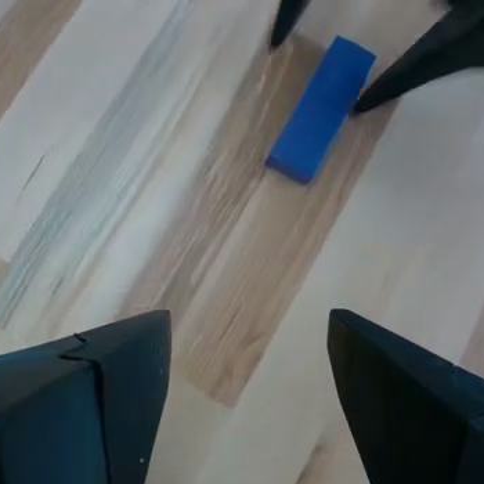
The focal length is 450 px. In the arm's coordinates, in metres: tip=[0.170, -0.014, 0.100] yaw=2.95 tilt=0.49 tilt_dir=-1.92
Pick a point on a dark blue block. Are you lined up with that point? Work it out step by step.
Dark blue block: at (298, 154)
Where the gripper would land: (210, 324)
Error right in the image: about 0.044 m
Error up in the image: about 0.085 m
Image right, in the arm's axes = (cos(yaw), sin(yaw)) = (cos(2.95), sin(2.95)) = (-0.982, 0.190)
Image up, in the arm's axes = (-sin(yaw), cos(yaw)) = (-0.190, -0.982)
Move = error right * image right + error up * image up = 0.044 * (-0.982, 0.190) + 0.085 * (-0.190, -0.982) = (-0.059, -0.075) m
Goal = tip + move = (0.170, -0.014) + (-0.059, -0.075) = (0.111, -0.089) m
Distance to move = sqrt((-0.059)^2 + (-0.075)^2) = 0.095 m
Lined up (within 0.02 m)? 0.095 >= 0.02, so no
